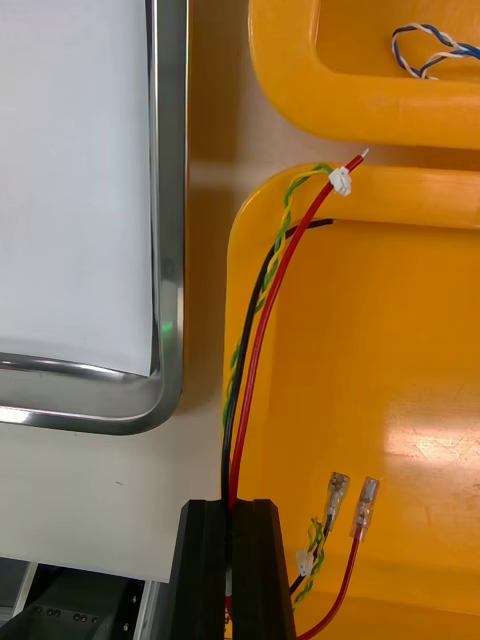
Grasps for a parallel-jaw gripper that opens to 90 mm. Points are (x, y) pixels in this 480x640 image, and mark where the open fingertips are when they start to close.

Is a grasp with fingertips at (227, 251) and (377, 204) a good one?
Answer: No

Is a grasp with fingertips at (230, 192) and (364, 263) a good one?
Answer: Yes

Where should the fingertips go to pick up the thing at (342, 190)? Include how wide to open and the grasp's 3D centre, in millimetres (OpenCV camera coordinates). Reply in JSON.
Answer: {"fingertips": [[261, 201], [335, 254]], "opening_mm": 26, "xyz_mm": [19, -26, 112]}

